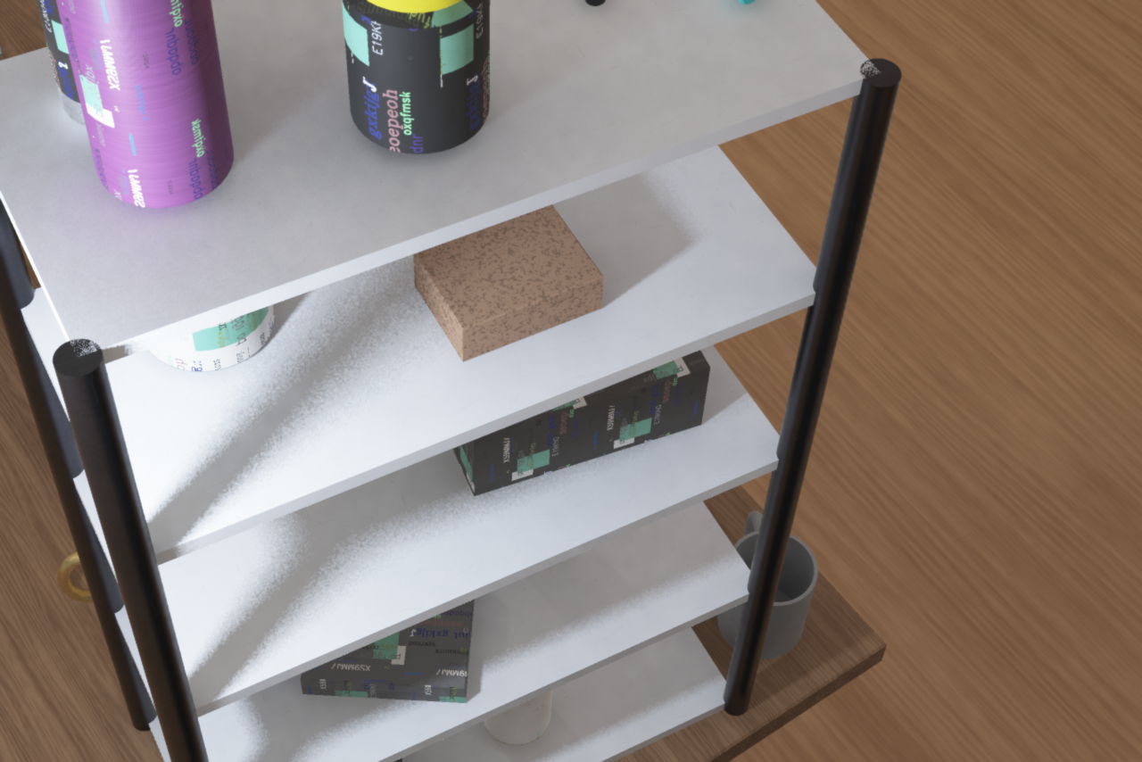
**Camera-to-box near (508,282) range (feet)?**
Approximately 3.3 feet.

**checking depth order, pixel (676,229) or pixel (890,267) nearer the camera?**
That would be pixel (676,229).

**Could you estimate how far pixel (440,641) is from the camera (feet)?**
Close to 4.1 feet.

**What's the camera depth reading for pixel (415,177) (feet)?**
The depth is 2.8 feet.

**Now find how far pixel (676,229) is from the box near (508,282). Answer in feet.**
Close to 0.4 feet.

